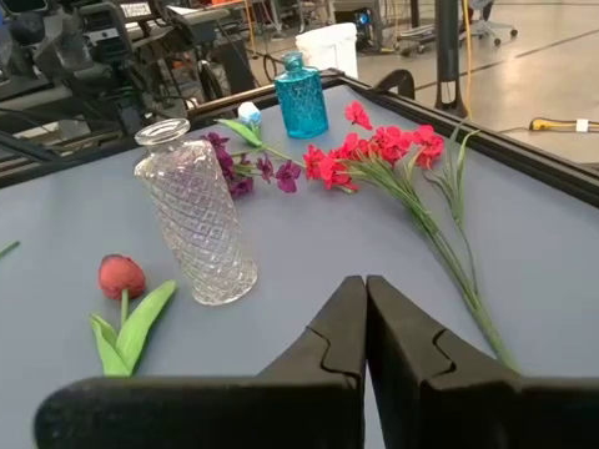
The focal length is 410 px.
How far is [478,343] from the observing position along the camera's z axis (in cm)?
24.1

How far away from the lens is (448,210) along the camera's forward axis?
1.176 feet

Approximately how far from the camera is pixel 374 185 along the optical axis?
420mm

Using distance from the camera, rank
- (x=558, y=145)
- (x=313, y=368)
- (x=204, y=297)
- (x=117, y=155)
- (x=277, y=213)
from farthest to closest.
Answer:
(x=558, y=145)
(x=117, y=155)
(x=277, y=213)
(x=204, y=297)
(x=313, y=368)

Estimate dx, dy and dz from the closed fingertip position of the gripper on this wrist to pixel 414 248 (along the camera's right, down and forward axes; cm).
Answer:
(7.7, 0.1, 21.8)

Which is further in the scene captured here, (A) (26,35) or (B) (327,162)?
(A) (26,35)

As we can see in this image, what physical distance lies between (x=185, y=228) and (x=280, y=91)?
13.14 inches

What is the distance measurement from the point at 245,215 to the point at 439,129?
263mm

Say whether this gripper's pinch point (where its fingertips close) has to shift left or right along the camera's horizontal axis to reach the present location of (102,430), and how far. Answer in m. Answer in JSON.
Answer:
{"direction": "left", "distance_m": 0.036}

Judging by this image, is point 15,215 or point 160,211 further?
point 15,215

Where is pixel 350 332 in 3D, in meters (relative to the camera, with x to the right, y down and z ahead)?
(0.009, 0.019, 0.071)

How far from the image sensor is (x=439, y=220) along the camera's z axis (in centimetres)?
35.0

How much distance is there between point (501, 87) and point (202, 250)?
315.2 cm

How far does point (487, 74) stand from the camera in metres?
3.11

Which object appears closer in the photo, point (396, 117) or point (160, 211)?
point (160, 211)

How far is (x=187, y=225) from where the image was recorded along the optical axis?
28.0 cm

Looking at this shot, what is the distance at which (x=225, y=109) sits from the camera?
0.72 meters

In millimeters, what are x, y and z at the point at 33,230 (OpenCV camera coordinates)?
(-309, 7, 488)

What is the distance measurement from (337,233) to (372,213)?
0.04 meters

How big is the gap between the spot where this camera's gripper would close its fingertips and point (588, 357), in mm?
193

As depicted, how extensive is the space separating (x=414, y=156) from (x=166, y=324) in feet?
0.92

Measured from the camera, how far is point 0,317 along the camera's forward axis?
1.188 ft

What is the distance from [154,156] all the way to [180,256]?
77 millimetres

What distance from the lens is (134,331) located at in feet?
0.96

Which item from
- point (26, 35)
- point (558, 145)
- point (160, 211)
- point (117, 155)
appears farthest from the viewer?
point (558, 145)

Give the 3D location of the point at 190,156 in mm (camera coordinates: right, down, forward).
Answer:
(-69, -44, 264)

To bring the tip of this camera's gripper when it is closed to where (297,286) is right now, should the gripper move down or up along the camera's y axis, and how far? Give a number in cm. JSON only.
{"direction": "down", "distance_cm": 3.0}
